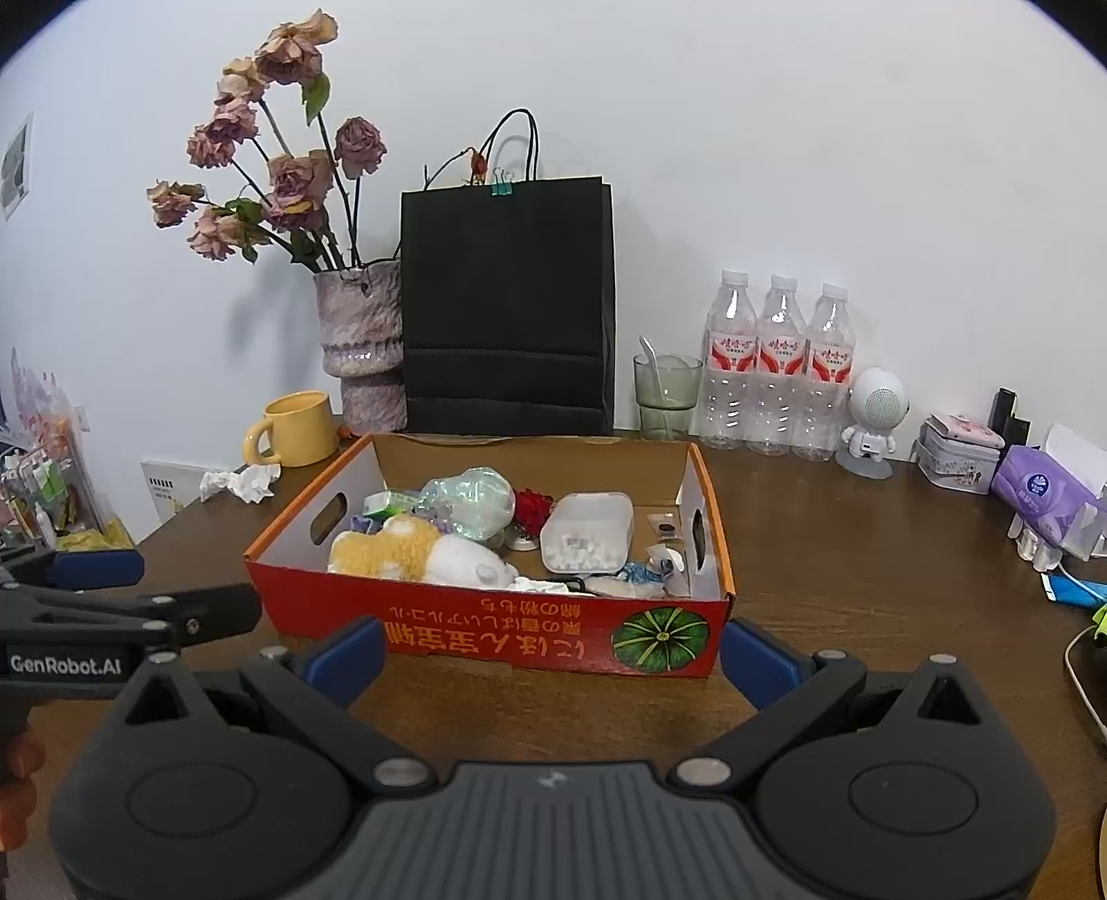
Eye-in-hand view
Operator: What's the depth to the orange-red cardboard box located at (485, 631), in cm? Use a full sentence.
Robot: The range from the camera to the orange-red cardboard box located at (485, 631) is 31.3 cm.
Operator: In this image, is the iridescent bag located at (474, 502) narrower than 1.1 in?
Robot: no
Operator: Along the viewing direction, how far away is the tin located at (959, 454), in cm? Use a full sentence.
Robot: The camera is separated from the tin located at (959, 454) by 51.5 cm.
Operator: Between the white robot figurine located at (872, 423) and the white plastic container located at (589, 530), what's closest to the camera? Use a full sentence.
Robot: From the camera's viewpoint, the closer of the white robot figurine located at (872, 423) and the white plastic container located at (589, 530) is the white plastic container.
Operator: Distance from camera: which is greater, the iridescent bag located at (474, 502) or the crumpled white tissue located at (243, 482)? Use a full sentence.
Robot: From the camera's viewpoint, the farther of the iridescent bag located at (474, 502) and the crumpled white tissue located at (243, 482) is the crumpled white tissue.
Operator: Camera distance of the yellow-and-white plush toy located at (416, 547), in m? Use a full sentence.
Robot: Seen from the camera, the yellow-and-white plush toy located at (416, 547) lies at a depth of 0.363 m.
